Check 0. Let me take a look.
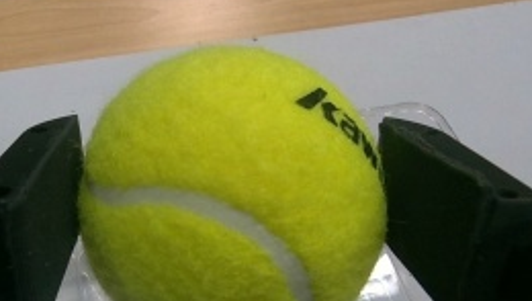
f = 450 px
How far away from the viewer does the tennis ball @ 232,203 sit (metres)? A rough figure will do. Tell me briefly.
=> 0.06 metres, roughly.
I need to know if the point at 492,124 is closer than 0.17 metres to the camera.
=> No.
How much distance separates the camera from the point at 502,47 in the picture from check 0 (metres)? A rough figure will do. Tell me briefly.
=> Looks like 0.33 metres.
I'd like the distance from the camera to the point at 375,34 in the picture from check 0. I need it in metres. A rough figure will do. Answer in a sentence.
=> It's 0.32 metres away.
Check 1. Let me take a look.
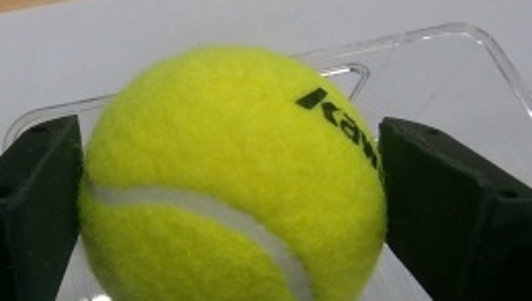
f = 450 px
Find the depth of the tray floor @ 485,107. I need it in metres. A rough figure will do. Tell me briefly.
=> Close to 0.24 metres.
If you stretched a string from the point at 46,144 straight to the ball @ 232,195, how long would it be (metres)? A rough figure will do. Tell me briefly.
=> About 0.04 metres apart.
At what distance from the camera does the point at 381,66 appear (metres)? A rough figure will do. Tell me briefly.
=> Approximately 0.25 metres.
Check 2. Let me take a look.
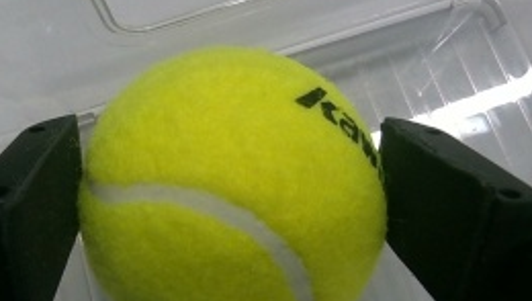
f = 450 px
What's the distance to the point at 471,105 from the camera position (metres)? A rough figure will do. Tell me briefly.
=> 0.15 metres.
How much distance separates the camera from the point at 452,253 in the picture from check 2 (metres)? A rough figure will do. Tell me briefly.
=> Around 0.08 metres.
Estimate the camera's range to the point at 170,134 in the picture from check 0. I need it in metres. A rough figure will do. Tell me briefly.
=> Roughly 0.07 metres from the viewpoint.
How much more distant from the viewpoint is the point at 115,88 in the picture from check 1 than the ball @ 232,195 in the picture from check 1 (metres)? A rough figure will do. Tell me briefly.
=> Roughly 0.16 metres farther from the camera.
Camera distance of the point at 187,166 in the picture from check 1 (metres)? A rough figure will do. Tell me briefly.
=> Approximately 0.06 metres.
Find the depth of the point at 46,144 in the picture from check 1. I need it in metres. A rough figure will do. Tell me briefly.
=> Close to 0.08 metres.
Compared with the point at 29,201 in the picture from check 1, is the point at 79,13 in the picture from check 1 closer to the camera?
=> No.
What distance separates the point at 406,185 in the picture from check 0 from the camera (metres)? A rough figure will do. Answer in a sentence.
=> I'd estimate 0.10 metres.
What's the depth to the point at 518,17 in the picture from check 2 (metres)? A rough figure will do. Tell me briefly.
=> 0.16 metres or so.
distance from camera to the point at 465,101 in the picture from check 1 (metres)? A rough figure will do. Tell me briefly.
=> 0.24 metres.
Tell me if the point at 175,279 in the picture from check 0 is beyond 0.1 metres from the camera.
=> No.
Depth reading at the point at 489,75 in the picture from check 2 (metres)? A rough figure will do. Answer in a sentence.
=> The camera is 0.15 metres from the point at 489,75 in the picture from check 2.
